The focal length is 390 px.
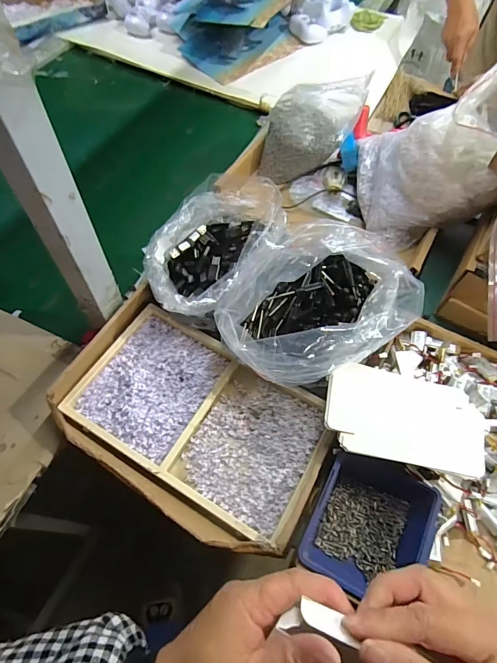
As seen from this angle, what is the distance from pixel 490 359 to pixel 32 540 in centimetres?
140.0

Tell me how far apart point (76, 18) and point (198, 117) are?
1.573 ft

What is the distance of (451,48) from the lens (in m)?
0.941

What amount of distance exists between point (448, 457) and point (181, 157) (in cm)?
76.7

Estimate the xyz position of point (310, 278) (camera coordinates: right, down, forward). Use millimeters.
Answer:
(90, -78, 560)

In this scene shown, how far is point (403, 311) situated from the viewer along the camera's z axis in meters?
0.446

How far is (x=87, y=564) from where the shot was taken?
3.079 ft

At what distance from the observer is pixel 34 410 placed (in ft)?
1.764

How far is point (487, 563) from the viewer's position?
0.460 metres

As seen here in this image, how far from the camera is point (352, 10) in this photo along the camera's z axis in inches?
41.73

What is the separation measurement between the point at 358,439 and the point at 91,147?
0.808 metres

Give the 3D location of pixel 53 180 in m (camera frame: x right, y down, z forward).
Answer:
(-0.180, -0.139, 0.356)

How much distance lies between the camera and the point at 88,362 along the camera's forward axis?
1.725ft

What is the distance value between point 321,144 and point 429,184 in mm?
212

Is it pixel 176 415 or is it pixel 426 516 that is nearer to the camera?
pixel 426 516

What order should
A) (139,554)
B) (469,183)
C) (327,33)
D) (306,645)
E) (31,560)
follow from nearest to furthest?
(306,645), (469,183), (139,554), (327,33), (31,560)

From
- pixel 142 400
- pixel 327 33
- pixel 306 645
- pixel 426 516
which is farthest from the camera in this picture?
pixel 327 33

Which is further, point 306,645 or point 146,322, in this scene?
point 146,322

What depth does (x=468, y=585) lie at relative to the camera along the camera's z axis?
44.3 centimetres

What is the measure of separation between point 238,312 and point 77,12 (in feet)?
3.522

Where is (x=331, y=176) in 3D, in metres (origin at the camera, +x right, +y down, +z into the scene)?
(0.159, -0.295, 0.735)

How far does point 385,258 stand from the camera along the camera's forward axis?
0.448 meters

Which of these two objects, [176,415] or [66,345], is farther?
[66,345]
